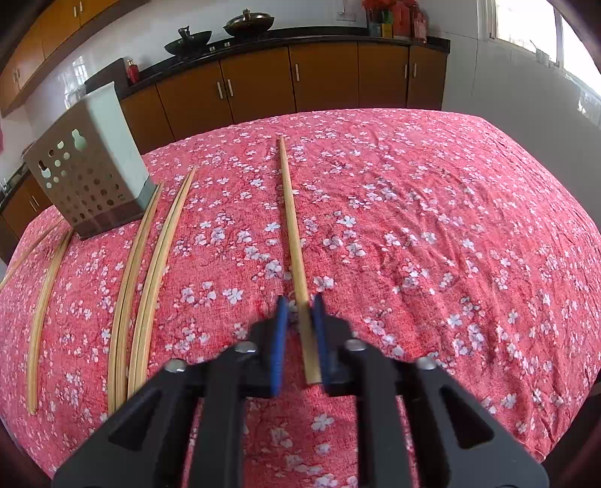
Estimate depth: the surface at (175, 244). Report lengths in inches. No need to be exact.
7 inches.
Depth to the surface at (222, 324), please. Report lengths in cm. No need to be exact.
13 centimetres.
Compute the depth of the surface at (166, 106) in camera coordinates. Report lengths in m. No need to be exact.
0.99 metres.
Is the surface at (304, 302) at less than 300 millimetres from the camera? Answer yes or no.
Yes.
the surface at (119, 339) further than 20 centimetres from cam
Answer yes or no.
No.
